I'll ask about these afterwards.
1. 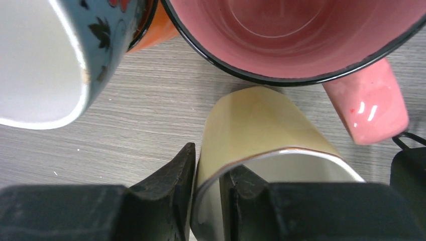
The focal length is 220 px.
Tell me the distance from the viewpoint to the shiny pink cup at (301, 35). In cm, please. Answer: about 16 cm
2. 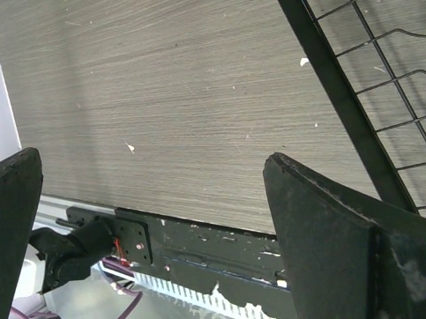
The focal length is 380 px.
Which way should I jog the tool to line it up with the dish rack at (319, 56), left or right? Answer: right
